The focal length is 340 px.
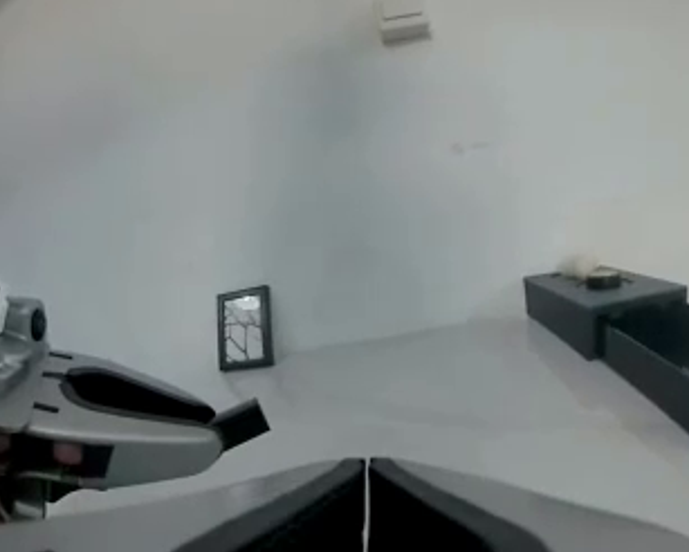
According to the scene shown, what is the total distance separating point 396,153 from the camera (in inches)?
22.41

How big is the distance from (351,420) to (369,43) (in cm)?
61.5

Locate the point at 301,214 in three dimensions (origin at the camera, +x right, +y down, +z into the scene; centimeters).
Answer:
(-7.8, -11.2, 61.2)

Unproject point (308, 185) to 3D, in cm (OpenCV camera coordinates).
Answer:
(-6.5, -16.4, 60.2)

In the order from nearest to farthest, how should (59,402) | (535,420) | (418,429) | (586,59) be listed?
1. (59,402)
2. (535,420)
3. (418,429)
4. (586,59)

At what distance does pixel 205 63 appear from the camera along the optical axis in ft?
1.991

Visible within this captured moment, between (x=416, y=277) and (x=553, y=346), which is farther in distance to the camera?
(x=416, y=277)

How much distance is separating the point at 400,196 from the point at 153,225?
0.510m

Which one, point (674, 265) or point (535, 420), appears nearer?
point (535, 420)

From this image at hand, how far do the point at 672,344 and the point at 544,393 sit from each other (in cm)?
20.0

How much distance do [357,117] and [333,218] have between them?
0.611 ft

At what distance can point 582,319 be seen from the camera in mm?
350

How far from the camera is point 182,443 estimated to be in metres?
0.150

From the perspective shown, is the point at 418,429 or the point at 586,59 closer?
the point at 418,429

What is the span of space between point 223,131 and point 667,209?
873 mm

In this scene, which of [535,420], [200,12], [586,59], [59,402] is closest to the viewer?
[59,402]

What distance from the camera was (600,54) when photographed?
474 mm

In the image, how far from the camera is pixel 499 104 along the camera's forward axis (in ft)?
1.726

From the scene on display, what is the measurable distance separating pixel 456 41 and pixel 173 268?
701 millimetres

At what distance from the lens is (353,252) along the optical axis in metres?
0.604

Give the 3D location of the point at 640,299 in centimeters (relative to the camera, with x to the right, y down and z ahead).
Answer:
(35.0, 2.5, 31.8)

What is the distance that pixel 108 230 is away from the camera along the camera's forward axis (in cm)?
69.3

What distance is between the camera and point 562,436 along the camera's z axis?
0.767 ft
